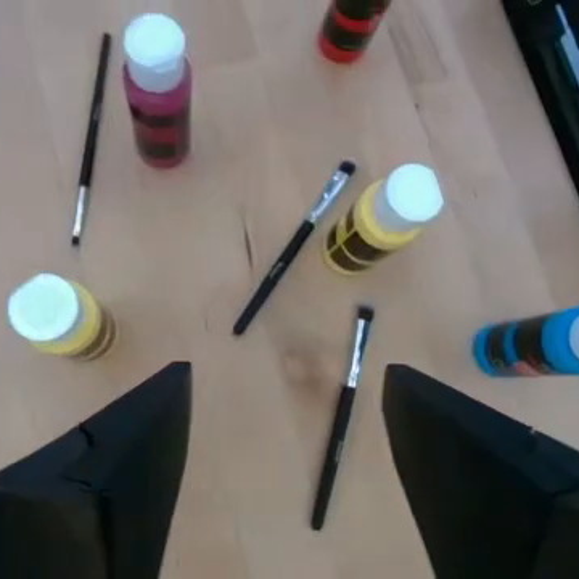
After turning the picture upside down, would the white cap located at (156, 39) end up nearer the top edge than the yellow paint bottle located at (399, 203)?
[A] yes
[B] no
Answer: B
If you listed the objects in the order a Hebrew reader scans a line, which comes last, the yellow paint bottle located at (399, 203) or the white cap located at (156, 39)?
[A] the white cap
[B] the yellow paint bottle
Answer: A
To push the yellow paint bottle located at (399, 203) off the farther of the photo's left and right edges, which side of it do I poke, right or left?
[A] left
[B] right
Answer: B
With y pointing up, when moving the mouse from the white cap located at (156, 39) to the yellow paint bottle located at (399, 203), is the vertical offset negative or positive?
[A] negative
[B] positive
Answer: A
